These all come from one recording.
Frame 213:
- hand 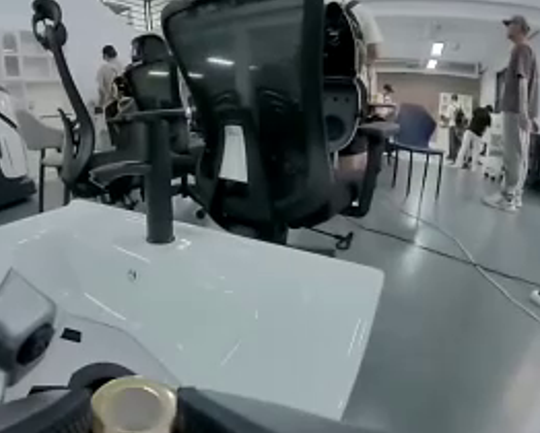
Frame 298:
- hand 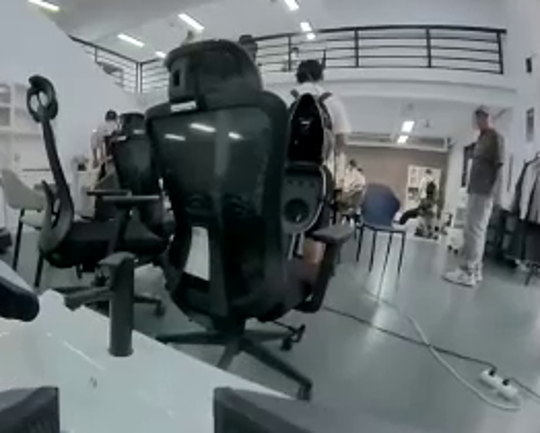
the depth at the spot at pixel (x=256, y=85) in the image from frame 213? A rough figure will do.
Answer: 81 cm
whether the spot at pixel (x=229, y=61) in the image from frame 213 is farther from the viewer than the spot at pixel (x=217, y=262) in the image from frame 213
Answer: yes
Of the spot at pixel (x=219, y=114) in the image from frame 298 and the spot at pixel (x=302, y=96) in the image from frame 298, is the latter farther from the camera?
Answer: yes
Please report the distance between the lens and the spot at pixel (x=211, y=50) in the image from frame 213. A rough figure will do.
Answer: 81 cm
